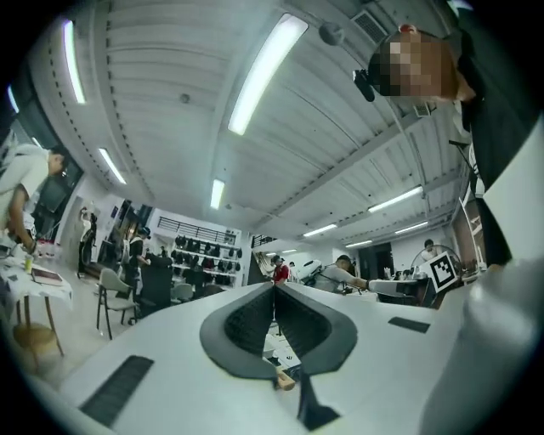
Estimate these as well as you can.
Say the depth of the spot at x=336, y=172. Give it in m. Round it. 2.0 m.
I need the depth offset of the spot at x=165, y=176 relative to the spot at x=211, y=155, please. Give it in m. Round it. 0.5 m.
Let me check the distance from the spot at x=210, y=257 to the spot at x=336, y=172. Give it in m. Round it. 3.4 m.
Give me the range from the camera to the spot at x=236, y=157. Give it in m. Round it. 2.0 m.
